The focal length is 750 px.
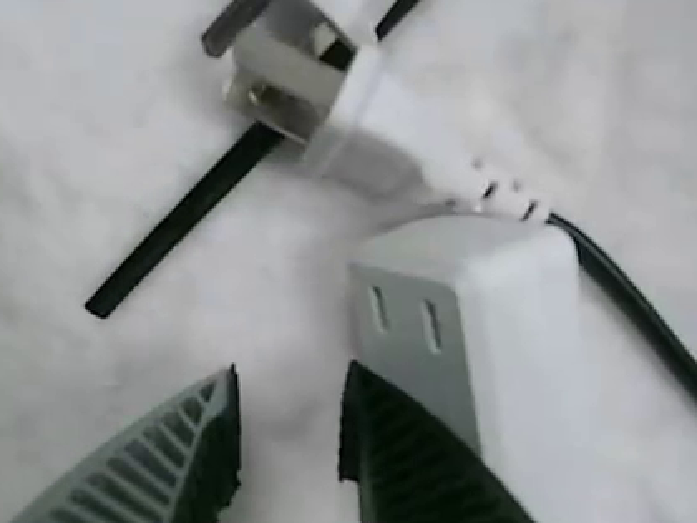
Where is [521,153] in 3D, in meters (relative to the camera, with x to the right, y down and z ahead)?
(0.029, -0.018, 0.128)

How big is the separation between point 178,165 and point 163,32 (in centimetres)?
2.3

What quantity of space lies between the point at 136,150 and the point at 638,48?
3.38 inches

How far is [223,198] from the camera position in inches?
5.30

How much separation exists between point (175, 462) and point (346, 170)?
5.2cm

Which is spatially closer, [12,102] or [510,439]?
[510,439]

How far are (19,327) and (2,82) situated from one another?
48 mm

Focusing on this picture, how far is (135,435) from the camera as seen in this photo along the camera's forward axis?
0.11 meters

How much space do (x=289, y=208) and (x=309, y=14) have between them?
34 millimetres

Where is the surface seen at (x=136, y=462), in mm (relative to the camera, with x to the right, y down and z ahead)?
(-29, 28, 101)

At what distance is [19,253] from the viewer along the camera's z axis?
0.14m

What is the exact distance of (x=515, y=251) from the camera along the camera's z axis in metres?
0.11

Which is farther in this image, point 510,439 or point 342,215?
point 342,215

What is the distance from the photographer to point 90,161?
0.14m

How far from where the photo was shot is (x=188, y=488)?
98mm

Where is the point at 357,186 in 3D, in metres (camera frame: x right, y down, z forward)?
(0.002, -0.013, 0.127)

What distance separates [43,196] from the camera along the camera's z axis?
0.14m

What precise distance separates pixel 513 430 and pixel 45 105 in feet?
0.32

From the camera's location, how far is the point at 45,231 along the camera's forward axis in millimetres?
140

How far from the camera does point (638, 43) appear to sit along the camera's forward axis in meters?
0.12

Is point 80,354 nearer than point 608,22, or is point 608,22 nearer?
point 608,22
